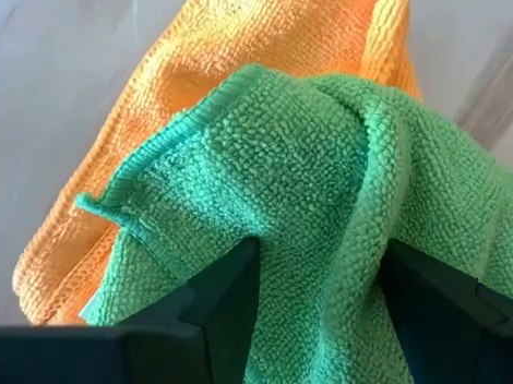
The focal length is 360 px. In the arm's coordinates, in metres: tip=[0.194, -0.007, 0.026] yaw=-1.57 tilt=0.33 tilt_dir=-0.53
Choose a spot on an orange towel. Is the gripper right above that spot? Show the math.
Orange towel: pixel (210, 57)
Spot straight below the gripper: (321, 252)
Gap right in the image ≈ -0.034 m
Gap up in the image ≈ 0.063 m
Image right, in the arm's axes = (cos(yaw), sin(yaw)) = (cos(-1.57), sin(-1.57)) = (0.001, -1.000)
Image up, in the arm's axes = (-sin(yaw), cos(yaw)) = (1.000, 0.001)
Move = gap right · image right + gap up · image up = -0.034 · (0.001, -1.000) + 0.063 · (1.000, 0.001) = (0.063, 0.034) m
New position = tip + move = (0.194, -0.007) + (0.063, 0.034) = (0.257, 0.027) m
Length of the move = √(0.063² + 0.034²) = 0.072 m
Lined up (within 0.02 m)? 0.072 ≥ 0.02, so no
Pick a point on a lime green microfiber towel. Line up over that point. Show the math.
Lime green microfiber towel: pixel (308, 166)
Spot straight below the gripper: (321, 252)
Gap right in the image ≈ -0.007 m
Gap up in the image ≈ 0.026 m
Image right, in the arm's axes = (cos(yaw), sin(yaw)) = (cos(-1.57), sin(-1.57)) = (0.001, -1.000)
Image up, in the arm's axes = (-sin(yaw), cos(yaw)) = (1.000, 0.001)
Move = gap right · image right + gap up · image up = -0.007 · (0.001, -1.000) + 0.026 · (1.000, 0.001) = (0.026, 0.007) m
New position = tip + move = (0.194, -0.007) + (0.026, 0.007) = (0.220, 0.000) m
Length of the move = √(0.026² + 0.007²) = 0.027 m
Lined up before moving (within 0.02 m)? 0.027 ≥ 0.02, so no
